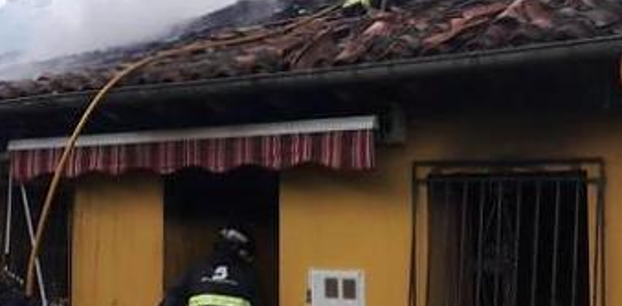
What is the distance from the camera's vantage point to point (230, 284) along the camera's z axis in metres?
7.22

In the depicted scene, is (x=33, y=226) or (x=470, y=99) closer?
(x=470, y=99)

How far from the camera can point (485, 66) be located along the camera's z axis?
213 inches

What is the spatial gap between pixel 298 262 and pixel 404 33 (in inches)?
68.3

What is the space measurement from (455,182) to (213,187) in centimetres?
256

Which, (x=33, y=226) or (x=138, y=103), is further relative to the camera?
(x=33, y=226)

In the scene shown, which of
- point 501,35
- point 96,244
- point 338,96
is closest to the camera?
point 501,35

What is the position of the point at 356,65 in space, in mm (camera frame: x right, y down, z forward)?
(241, -465, 5914)

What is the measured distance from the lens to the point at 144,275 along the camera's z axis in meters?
7.98

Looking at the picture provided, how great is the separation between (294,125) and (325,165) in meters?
0.36

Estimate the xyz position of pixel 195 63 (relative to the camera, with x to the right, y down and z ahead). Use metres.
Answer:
(-0.71, -0.55, 6.84)

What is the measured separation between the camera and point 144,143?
749cm

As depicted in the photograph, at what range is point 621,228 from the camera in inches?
225

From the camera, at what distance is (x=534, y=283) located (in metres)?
6.08

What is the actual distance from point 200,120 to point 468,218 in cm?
197

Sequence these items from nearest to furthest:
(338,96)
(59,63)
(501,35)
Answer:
(501,35)
(338,96)
(59,63)

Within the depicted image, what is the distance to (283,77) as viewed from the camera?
20.4ft

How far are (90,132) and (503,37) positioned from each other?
3597 millimetres

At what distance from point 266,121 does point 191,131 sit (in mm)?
598

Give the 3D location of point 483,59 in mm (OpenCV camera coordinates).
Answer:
(828, -450, 5403)

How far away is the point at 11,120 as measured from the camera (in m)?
8.48

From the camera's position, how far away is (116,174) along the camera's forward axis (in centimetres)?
788
